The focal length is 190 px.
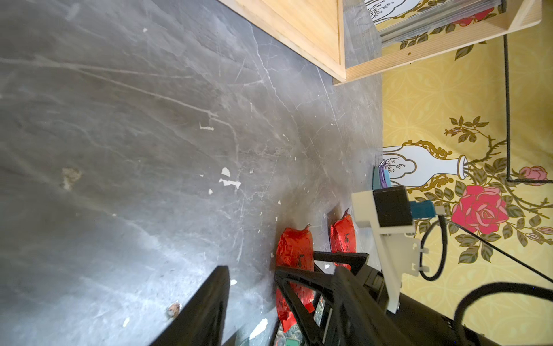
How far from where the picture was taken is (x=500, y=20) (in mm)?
213

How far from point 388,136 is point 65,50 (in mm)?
767

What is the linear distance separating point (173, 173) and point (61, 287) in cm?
7.7

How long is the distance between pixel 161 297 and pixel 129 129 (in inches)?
4.26

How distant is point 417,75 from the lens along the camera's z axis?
2.072 feet

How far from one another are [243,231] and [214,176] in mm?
60

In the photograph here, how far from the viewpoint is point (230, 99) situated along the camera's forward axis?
0.179 m

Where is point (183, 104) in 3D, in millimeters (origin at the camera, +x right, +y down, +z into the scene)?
(-71, -45, 146)

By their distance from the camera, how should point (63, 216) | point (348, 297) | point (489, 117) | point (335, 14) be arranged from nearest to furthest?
point (348, 297) → point (63, 216) → point (335, 14) → point (489, 117)

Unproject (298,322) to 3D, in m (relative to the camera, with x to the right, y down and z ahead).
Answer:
(0.018, 0.130, 0.174)

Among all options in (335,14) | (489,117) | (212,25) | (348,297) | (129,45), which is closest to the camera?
(348,297)

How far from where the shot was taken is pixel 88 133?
10.7 centimetres

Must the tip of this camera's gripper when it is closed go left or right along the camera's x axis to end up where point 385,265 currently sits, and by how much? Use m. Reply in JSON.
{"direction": "right", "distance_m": 0.088}

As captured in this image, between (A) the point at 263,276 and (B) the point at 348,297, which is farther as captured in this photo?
(A) the point at 263,276

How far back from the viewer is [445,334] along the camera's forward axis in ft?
0.451

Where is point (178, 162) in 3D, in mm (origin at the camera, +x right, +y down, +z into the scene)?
(-74, -4, 143)

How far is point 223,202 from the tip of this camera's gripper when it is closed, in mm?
93

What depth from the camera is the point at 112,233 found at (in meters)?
0.114

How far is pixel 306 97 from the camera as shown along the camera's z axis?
0.279m

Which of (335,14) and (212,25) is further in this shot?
(335,14)

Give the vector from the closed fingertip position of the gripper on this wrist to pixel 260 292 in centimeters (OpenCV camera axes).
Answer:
(-1.8, 7.3, 10.9)

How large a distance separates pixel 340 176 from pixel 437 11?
24.18 inches

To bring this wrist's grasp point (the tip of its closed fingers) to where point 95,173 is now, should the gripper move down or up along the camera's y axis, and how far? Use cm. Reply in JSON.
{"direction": "up", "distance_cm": 4.8}

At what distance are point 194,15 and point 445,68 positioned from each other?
743mm

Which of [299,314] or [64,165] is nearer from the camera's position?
[64,165]

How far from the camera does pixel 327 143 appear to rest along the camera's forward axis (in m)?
0.329

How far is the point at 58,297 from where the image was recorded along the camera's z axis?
9.8 centimetres
